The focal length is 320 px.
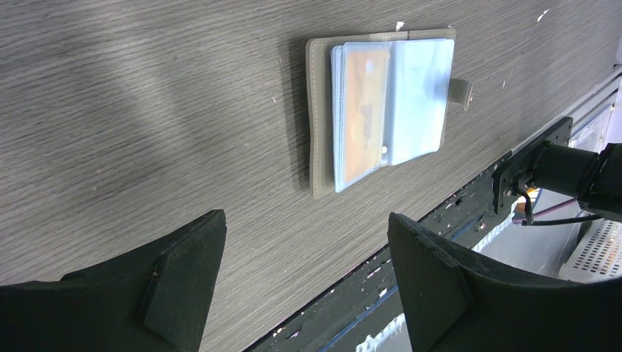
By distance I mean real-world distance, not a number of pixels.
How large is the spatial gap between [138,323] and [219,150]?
0.123 metres

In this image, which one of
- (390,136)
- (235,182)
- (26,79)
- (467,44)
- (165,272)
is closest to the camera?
(165,272)

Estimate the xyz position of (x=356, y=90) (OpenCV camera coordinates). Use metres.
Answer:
(0.029, -0.055, 0.203)

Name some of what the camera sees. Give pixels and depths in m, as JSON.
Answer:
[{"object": "orange card", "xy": [362, 96], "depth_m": 0.210}]

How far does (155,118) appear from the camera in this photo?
0.530 ft

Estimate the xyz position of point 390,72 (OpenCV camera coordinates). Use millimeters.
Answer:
(58, -76, 231)

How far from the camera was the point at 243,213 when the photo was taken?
8.22 inches

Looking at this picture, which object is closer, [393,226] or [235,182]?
[393,226]

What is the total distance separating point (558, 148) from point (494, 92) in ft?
0.532

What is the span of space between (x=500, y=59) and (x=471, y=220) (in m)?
0.194

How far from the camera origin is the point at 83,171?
15.1cm

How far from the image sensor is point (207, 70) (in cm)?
16.9

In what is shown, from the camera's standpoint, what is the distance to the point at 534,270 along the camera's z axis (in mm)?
629

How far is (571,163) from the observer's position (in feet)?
1.304

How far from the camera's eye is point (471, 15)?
0.916ft

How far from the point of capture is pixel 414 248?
0.110 metres

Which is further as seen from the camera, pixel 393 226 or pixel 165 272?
pixel 393 226

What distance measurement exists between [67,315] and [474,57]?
0.345 m
